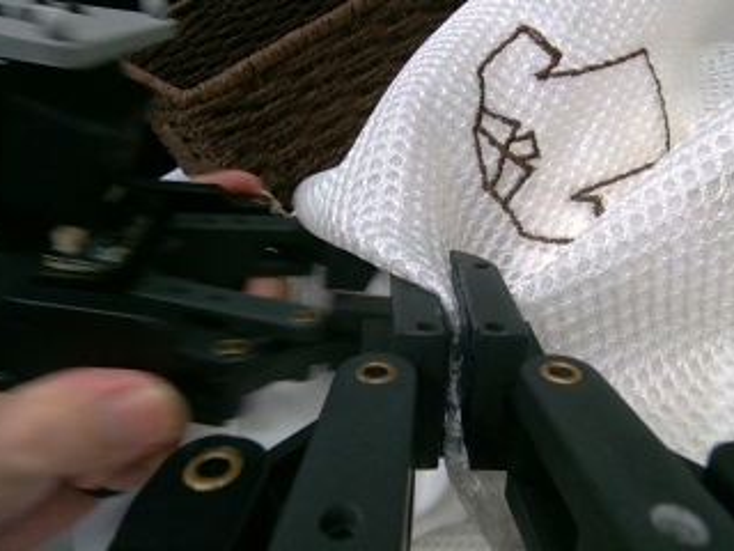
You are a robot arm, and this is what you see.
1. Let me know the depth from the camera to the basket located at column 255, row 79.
Roughly 0.228 m from the viewpoint.
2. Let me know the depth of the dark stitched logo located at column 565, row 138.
Roughly 0.146 m from the viewpoint.
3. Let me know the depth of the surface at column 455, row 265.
Roughly 0.099 m from the viewpoint.
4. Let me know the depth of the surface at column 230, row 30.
Roughly 0.452 m from the viewpoint.
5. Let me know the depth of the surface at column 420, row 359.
Roughly 0.079 m from the viewpoint.
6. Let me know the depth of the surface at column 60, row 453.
Roughly 0.120 m from the viewpoint.
